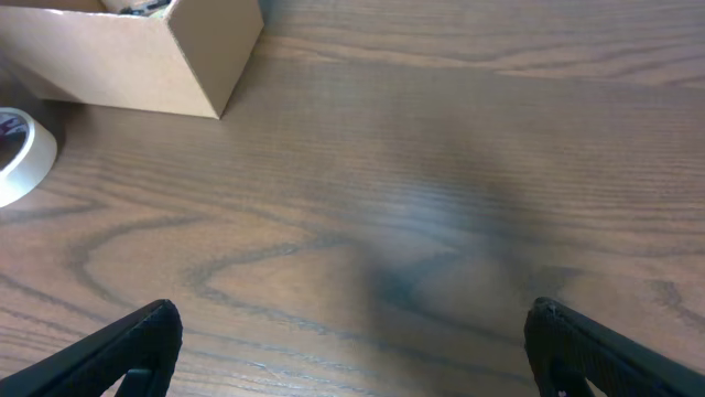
(1) find the forward offset of the white tape roll at (28, 167) from the fingertips along the gripper's pointing direction
Answer in a sentence.
Solution: Measured along the approach axis, the fingertips are short of the white tape roll at (28, 167) by 19.8 cm.
(2) Is the white tape roll at (28, 167) located at the right of the gripper, in this picture?
Solution: No.
